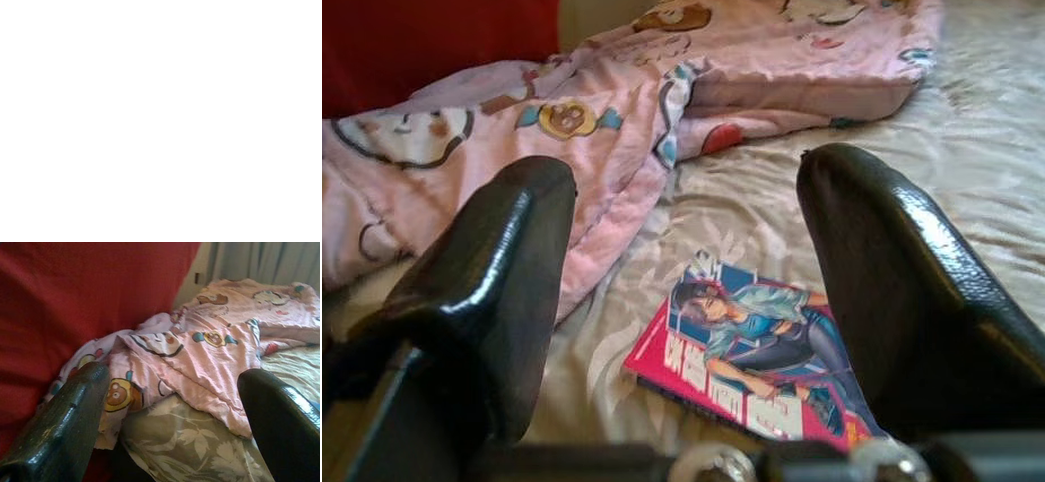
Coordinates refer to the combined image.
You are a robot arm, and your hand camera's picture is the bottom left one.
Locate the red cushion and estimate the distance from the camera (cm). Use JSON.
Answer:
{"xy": [75, 297], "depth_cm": 41.6}

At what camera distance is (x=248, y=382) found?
0.290 ft

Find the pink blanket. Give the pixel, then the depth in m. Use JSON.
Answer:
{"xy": [200, 351], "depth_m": 0.548}

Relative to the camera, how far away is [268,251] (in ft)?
4.198

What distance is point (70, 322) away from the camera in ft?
1.455

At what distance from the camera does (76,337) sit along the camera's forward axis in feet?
1.633

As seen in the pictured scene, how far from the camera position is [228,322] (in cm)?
80.6

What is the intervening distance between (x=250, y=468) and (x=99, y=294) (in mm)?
488

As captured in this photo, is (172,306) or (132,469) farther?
(172,306)

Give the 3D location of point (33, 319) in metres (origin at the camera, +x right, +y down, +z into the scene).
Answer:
(-0.223, -0.076, 0.353)

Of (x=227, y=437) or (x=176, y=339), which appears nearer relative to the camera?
(x=227, y=437)

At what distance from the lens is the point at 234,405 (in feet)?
1.396

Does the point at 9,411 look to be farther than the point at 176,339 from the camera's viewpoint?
No

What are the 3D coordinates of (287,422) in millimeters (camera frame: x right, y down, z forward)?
(41, 19, 64)

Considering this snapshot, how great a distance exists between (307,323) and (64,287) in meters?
0.897

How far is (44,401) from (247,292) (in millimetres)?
1116

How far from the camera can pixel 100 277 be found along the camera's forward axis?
442 mm

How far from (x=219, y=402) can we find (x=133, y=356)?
221 millimetres

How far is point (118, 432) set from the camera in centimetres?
47.5
